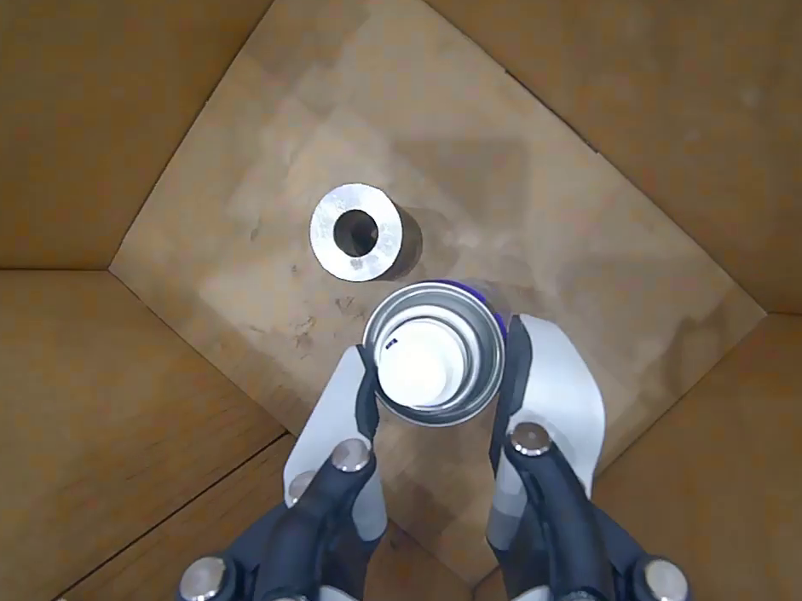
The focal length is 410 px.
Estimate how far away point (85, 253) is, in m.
0.224
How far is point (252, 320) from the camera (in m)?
0.237
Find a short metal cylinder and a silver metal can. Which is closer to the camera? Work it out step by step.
Short metal cylinder: pixel (360, 236), depth ≈ 19.1 cm
Silver metal can: pixel (436, 345), depth ≈ 10.5 cm
Comparison: 10.5 < 19.1
Closer to the camera: silver metal can
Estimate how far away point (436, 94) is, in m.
0.203
